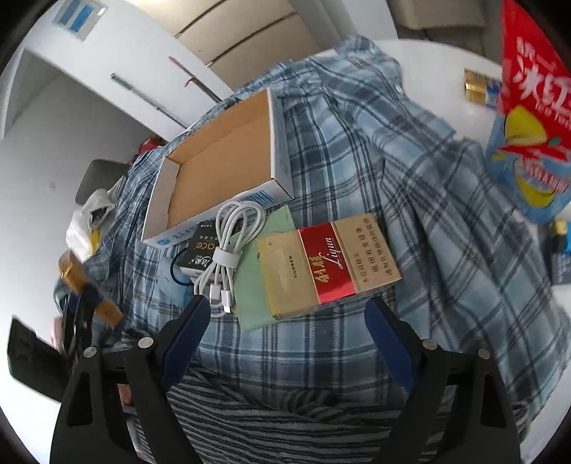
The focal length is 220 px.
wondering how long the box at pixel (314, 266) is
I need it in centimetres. 9.1 centimetres
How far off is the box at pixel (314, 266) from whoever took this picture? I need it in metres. 0.145 metres
